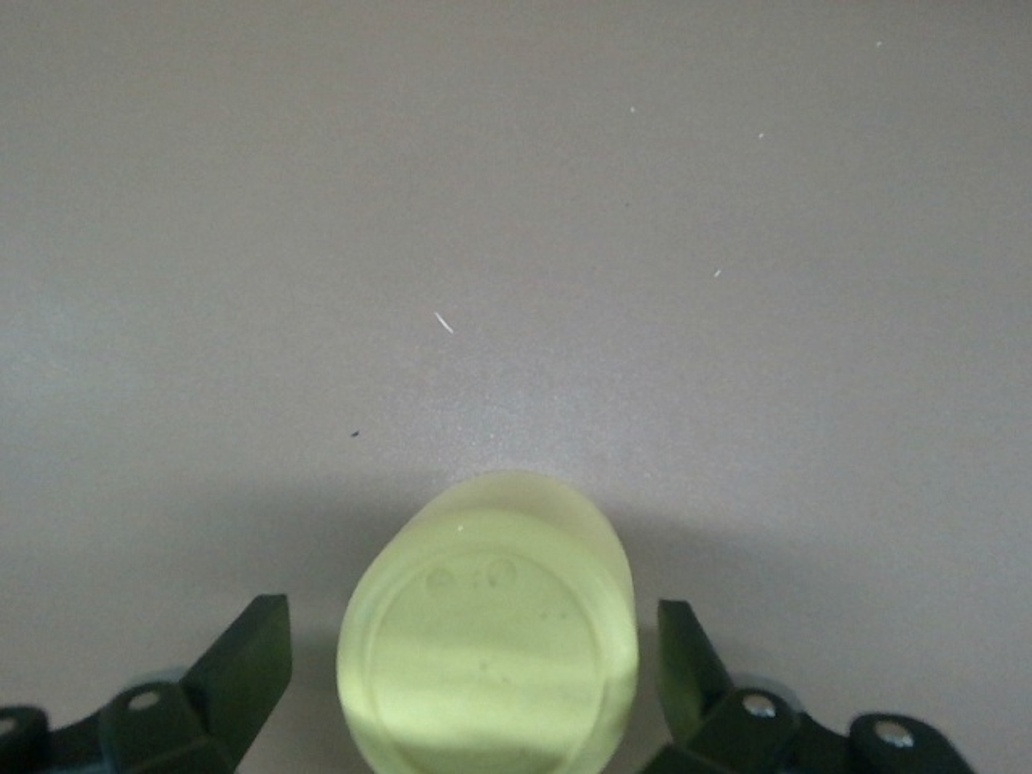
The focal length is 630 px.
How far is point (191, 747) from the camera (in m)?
0.093
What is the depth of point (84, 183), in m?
0.221
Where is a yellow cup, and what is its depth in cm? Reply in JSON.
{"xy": [489, 652], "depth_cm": 11.3}
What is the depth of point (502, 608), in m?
0.114
